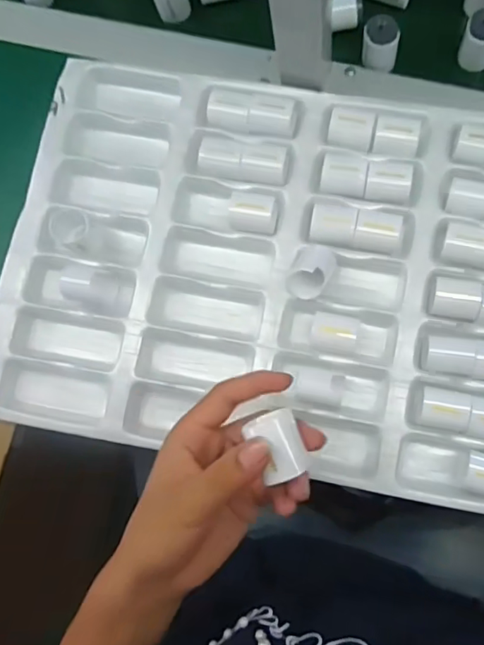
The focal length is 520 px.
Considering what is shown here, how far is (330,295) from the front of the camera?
1.372ft

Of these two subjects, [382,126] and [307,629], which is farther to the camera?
[382,126]

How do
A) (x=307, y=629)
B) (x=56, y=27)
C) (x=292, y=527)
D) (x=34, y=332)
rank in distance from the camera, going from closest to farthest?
(x=307, y=629), (x=34, y=332), (x=292, y=527), (x=56, y=27)

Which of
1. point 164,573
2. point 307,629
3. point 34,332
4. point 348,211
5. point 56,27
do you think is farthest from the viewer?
point 56,27

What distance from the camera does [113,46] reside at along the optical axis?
93.4cm

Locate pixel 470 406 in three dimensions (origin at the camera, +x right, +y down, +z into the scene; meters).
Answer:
(0.171, 0.062, 0.368)

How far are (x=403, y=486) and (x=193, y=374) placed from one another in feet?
0.622

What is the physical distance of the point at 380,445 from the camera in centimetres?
38.9

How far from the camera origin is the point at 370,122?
1.384ft

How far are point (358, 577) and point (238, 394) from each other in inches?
9.40

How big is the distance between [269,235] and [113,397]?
0.593 feet

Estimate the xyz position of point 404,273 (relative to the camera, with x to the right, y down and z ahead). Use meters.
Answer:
(0.132, -0.039, 0.410)

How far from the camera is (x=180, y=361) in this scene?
444 millimetres

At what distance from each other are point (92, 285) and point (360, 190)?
231mm

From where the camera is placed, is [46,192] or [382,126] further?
[46,192]

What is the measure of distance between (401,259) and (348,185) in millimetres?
75

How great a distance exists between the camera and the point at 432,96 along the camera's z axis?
44.8cm

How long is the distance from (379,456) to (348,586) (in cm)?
12.9

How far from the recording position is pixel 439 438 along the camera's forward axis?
14.98 inches

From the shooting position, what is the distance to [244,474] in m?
0.287

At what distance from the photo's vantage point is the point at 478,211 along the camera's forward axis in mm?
393

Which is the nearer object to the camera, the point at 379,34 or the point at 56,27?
the point at 379,34

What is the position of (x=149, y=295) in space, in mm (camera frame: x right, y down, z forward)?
(-74, -22, 442)
